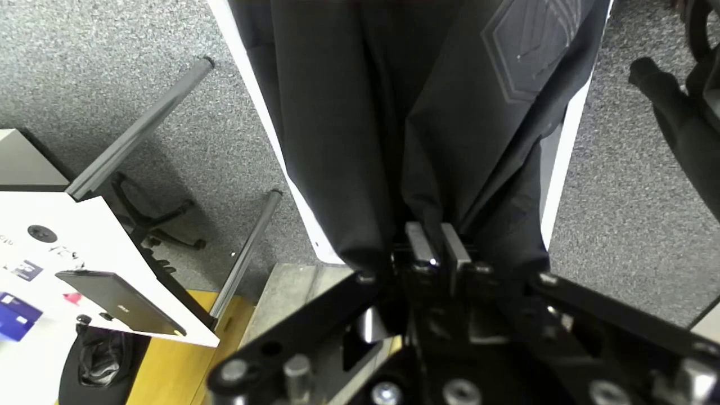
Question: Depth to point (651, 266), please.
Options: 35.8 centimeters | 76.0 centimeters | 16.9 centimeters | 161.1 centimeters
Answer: 161.1 centimeters

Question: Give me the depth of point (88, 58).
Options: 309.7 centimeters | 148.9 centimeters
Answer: 148.9 centimeters

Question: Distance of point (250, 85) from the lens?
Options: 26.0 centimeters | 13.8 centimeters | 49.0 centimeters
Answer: 49.0 centimeters

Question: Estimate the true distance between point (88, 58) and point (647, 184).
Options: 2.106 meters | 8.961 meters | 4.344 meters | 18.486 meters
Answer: 2.106 meters

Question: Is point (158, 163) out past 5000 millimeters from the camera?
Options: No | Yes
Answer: No

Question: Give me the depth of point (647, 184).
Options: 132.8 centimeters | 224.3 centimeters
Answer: 132.8 centimeters

